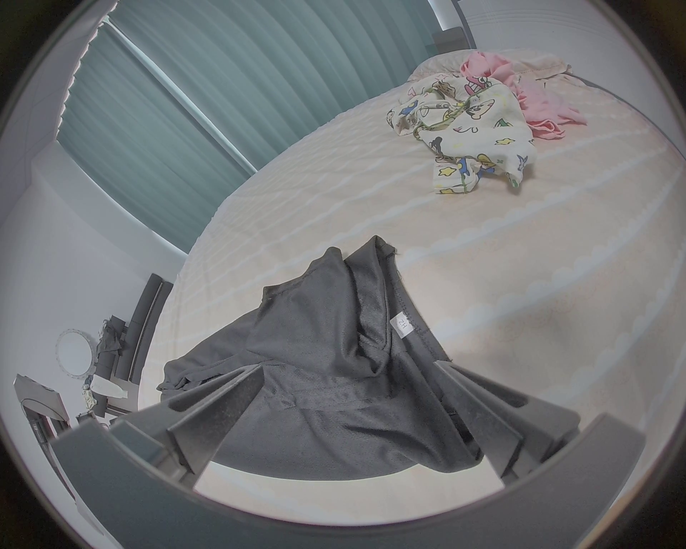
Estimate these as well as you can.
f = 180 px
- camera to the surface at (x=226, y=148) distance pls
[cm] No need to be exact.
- 115 centimetres
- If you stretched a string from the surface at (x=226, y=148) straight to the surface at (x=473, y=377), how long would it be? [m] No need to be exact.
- 1.80 metres
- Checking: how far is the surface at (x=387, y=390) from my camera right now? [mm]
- 121 millimetres
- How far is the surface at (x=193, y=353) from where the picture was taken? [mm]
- 299 millimetres
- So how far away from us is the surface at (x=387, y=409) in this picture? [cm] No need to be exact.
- 11 centimetres
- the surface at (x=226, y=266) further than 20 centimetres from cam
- yep
